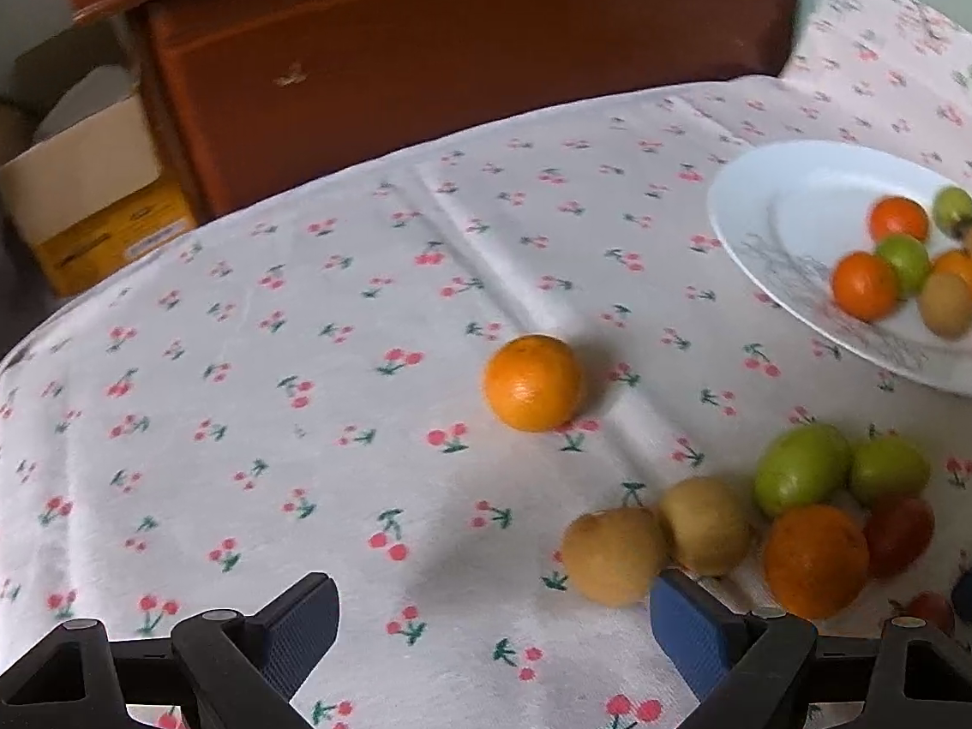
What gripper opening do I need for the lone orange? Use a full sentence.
In reality, the lone orange is 1.4 inches wide.

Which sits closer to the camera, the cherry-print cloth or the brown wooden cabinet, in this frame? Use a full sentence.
In the depth comparison of the cherry-print cloth and the brown wooden cabinet, the closer one is the cherry-print cloth.

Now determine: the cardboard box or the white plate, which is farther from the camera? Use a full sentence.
Of the cardboard box and the white plate, the more distant from the viewpoint is the cardboard box.

